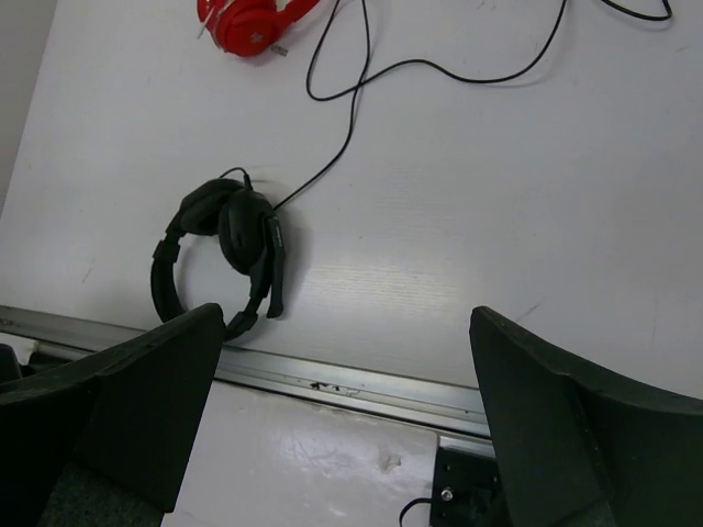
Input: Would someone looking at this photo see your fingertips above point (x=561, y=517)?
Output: yes
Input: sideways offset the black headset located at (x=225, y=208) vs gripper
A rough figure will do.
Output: left 0.14 m
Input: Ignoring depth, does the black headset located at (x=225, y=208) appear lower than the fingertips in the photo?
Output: no
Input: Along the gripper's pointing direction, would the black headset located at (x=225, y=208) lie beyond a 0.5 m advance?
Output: no
